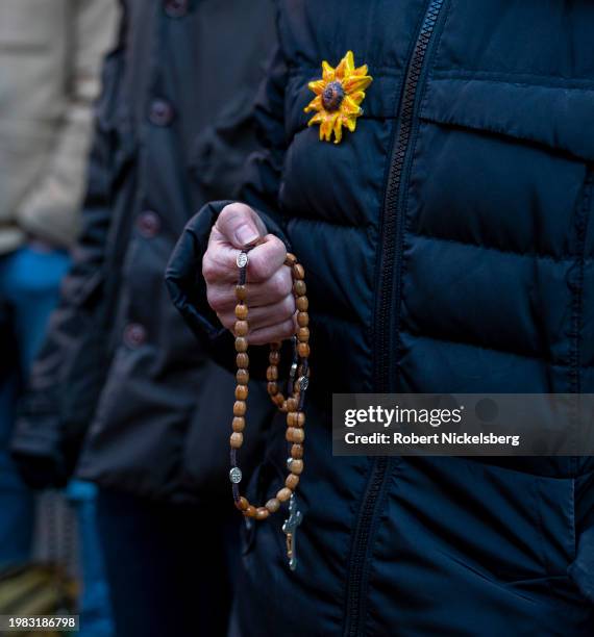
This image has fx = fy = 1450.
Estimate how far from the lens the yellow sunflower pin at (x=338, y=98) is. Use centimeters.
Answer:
94.9cm
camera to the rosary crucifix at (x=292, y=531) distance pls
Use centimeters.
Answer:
96.0cm
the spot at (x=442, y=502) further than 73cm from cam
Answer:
yep
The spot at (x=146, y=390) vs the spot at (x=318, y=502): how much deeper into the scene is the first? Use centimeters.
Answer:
31.0cm
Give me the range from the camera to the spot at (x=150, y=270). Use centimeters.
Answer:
128.5cm
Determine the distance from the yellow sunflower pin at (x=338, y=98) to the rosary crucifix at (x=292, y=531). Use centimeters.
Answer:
28.8cm
